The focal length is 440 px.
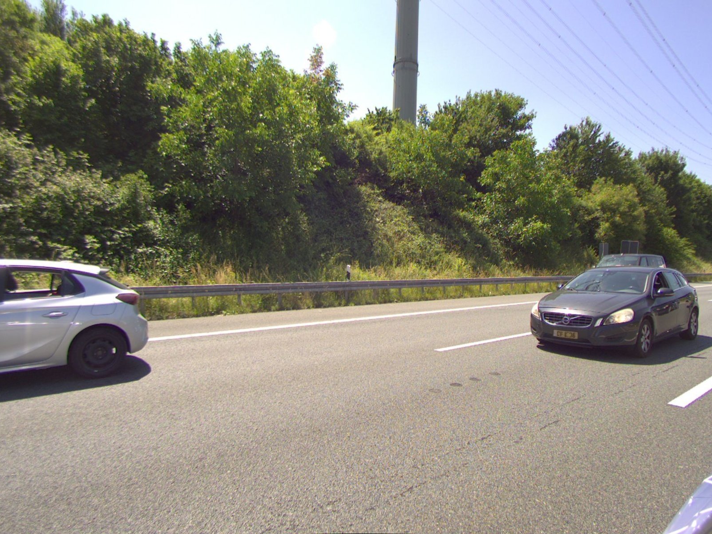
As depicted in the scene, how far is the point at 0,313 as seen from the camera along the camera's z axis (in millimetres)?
5014

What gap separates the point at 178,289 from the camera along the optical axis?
1198cm

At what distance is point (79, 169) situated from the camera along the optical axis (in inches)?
632

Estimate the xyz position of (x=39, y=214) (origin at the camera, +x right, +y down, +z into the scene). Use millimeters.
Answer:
(-9414, -1506, 13313)

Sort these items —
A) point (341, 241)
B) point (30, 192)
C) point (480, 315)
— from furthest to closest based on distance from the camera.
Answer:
point (341, 241), point (30, 192), point (480, 315)

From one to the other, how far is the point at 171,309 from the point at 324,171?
13.5m

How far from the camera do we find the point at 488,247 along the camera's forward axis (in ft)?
92.5

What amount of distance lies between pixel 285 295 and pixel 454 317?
18.5 ft

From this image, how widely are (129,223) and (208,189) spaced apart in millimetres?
3659

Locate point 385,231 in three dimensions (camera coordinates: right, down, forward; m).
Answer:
(1.54, -1.77, 22.95)

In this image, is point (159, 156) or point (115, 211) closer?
point (115, 211)

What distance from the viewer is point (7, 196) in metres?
13.5

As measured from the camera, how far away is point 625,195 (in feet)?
130

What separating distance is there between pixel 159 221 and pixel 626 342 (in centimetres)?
1432

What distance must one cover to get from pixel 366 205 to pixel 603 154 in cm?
3283

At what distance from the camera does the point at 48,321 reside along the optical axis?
5.27 m

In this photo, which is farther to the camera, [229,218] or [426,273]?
[426,273]

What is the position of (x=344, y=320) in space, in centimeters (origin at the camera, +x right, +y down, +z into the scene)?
(-30, 128, 1105)

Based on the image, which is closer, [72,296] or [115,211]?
[72,296]

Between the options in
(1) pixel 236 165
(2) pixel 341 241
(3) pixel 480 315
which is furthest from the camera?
(2) pixel 341 241

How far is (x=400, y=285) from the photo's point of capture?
17.1 meters

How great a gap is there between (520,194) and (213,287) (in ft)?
80.7

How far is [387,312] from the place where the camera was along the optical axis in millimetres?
12525
